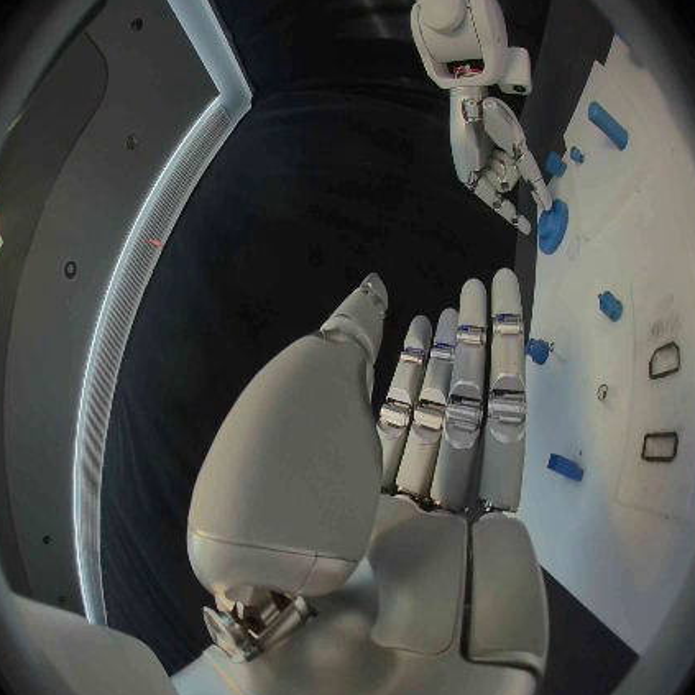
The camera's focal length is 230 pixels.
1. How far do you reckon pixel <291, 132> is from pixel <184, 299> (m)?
Approx. 0.829 m.
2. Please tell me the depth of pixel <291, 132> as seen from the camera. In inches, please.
Approx. 36.3 in.
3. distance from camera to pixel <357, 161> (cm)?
Approx. 77.0 cm.
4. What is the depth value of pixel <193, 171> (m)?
Approx. 1.043 m.
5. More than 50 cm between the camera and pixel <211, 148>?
Yep.
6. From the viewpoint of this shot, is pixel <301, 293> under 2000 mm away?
Yep.
